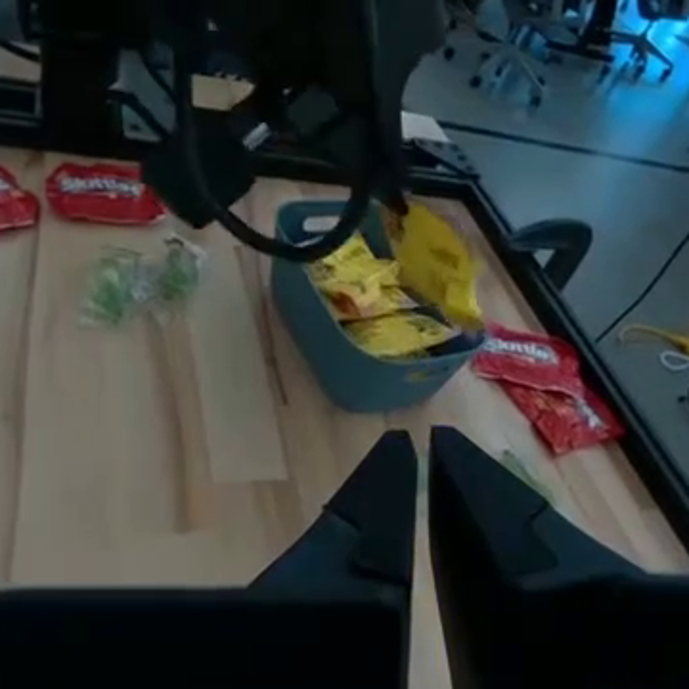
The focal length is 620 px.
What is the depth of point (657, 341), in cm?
222.1
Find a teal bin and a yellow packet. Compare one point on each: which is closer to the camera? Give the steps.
Teal bin: at (370, 383), depth ≈ 36.6 cm
Yellow packet: at (439, 268), depth ≈ 31.5 cm
Comparison: 31.5 < 36.6
Closer: yellow packet
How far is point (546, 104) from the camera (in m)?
3.65
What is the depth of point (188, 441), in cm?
34.2
